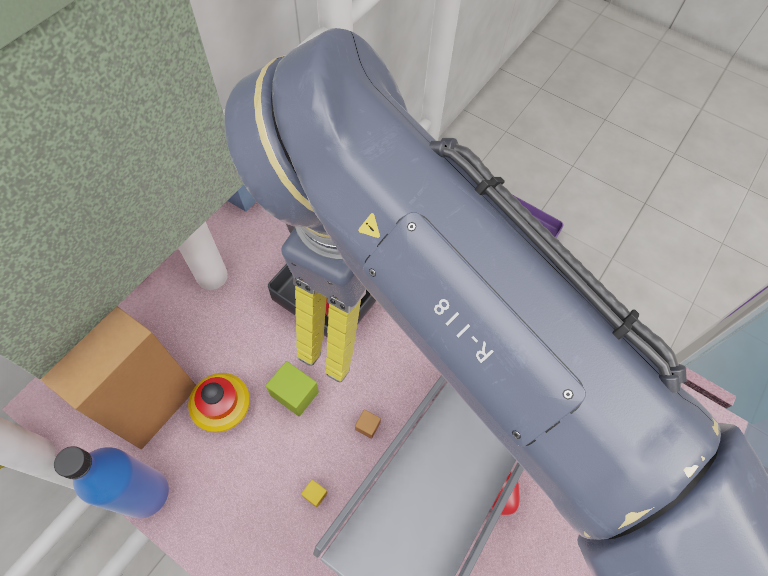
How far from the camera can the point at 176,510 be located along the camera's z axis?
80.9 centimetres

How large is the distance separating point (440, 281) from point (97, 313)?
22.89 inches

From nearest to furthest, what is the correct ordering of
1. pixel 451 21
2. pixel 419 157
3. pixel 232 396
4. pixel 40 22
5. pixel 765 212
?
1. pixel 419 157
2. pixel 40 22
3. pixel 232 396
4. pixel 451 21
5. pixel 765 212

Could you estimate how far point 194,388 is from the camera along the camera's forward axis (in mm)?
870

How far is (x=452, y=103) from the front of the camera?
7.120 feet

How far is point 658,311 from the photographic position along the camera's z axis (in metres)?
1.91

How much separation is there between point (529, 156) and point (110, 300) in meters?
1.85

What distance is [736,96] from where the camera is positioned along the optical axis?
2404mm

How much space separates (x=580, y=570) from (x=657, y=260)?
148.9 cm

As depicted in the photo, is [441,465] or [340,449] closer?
[441,465]

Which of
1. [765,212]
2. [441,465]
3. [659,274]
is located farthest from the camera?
[765,212]

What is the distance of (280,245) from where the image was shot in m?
1.02

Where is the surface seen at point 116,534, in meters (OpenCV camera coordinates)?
(-0.731, 0.673, 1.547)

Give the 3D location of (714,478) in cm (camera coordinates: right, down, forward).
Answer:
(12.5, 7.2, 21.4)

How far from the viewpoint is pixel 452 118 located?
89.30 inches

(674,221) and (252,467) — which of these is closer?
(252,467)

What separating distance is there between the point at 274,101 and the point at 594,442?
0.21 m

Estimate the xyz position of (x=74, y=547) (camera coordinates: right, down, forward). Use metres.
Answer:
(-0.825, 0.692, 1.509)

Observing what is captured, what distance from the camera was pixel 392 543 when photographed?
67.9cm

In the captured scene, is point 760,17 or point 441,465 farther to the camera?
point 760,17

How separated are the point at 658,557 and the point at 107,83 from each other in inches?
22.07

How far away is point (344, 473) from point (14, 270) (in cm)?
50.9

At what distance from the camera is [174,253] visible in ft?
3.31
